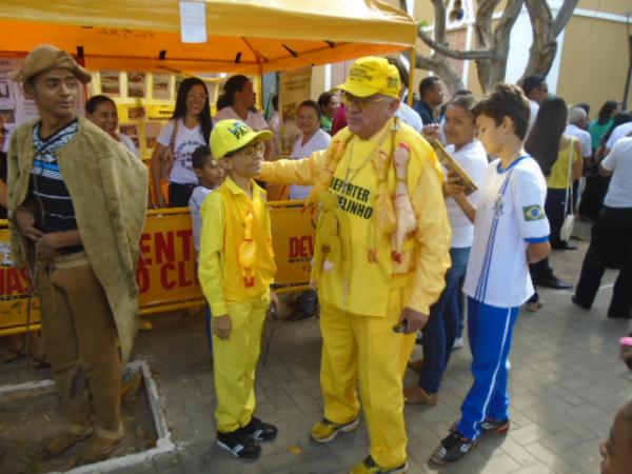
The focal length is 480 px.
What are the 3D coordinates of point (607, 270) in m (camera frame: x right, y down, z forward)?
(4.02, 0.46, 6.62)

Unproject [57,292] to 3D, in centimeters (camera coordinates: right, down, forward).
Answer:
(-144, 31, 267)

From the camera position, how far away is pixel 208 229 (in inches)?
102

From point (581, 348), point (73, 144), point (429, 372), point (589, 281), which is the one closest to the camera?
point (73, 144)

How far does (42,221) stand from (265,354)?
210 cm

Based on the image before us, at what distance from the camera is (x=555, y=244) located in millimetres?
7531

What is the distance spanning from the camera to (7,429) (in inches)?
124

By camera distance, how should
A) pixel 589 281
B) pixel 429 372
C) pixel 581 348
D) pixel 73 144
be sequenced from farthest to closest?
pixel 589 281, pixel 581 348, pixel 429 372, pixel 73 144

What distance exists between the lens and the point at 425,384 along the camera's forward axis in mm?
3457

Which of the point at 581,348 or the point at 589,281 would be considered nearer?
the point at 581,348

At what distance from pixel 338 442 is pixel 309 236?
2016 mm

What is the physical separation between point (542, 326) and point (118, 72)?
613 cm

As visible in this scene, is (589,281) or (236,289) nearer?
(236,289)

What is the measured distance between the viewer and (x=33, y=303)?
3.84 metres

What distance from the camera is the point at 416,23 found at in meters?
4.45

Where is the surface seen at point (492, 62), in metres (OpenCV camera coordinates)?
(3.37, -3.33, 9.18)

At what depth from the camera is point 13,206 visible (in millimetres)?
2609

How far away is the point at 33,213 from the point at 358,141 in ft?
6.01

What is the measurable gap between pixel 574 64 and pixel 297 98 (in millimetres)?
14258

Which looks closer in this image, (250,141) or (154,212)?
(250,141)

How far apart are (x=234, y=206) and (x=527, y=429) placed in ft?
8.03

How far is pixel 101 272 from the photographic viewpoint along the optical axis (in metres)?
2.58

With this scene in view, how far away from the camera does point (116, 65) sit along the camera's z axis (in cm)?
648
